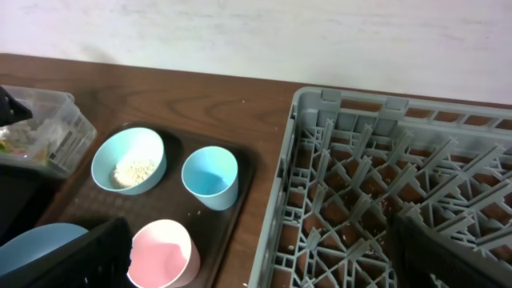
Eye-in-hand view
Is it a move to the right to line the TCP up with the rack at pixel (376,184)? Answer in JSON.
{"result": true}
How far should I advance the hand so its fingertips are level with the rack at pixel (376,184) (inches)? Answer in JSON.
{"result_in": 10.4}
